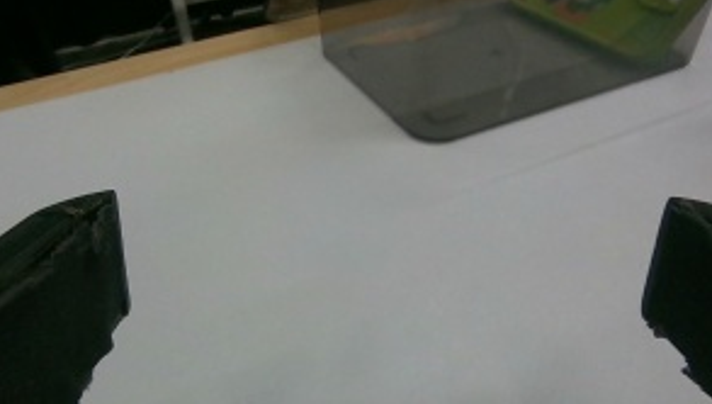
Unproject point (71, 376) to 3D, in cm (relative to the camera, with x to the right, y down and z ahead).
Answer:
(-4.0, 2.4, 7.2)

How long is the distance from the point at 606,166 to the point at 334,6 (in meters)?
0.200

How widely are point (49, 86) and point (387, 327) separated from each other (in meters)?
0.371

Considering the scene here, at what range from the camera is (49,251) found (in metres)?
0.069

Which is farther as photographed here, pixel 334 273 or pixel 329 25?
pixel 329 25

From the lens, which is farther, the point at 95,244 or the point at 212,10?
the point at 212,10

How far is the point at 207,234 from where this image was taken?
0.257 meters

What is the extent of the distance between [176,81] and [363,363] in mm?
275

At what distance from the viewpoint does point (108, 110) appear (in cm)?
35.6

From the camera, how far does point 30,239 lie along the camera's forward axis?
0.071 meters

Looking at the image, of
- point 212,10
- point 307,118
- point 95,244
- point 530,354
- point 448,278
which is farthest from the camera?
point 212,10

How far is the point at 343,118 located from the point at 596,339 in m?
0.196

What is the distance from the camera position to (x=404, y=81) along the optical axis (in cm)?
30.0

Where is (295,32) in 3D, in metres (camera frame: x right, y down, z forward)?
(-0.053, -0.146, 0.453)

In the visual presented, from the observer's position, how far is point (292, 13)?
47.1 cm

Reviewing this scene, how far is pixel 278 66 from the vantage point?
15.67 inches

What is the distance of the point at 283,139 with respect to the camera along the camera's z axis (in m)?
0.320

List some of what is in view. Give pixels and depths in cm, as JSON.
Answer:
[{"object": "box", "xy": [453, 86], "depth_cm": 28.7}]
